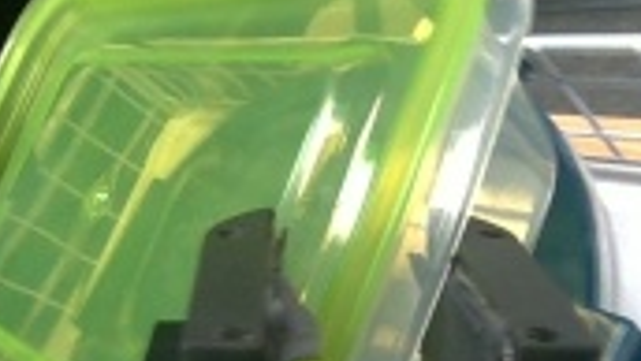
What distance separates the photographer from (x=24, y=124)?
0.211 meters

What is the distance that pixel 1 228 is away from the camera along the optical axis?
0.691 ft

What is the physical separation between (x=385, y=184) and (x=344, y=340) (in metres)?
0.019

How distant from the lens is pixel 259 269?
0.091m

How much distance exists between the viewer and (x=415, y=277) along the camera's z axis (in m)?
0.096

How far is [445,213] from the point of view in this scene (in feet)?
0.319

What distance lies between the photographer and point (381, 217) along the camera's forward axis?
9.6cm

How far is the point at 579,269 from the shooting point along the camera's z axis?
14.2 centimetres

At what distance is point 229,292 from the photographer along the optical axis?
85 mm

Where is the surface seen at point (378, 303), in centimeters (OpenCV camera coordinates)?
(0.7, 1.4, 9.4)

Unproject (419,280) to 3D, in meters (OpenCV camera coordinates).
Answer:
(0.012, 0.012, 0.096)

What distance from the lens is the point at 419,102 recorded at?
0.100 metres

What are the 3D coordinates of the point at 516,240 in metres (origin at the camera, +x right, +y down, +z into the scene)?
(0.024, 0.007, 0.099)
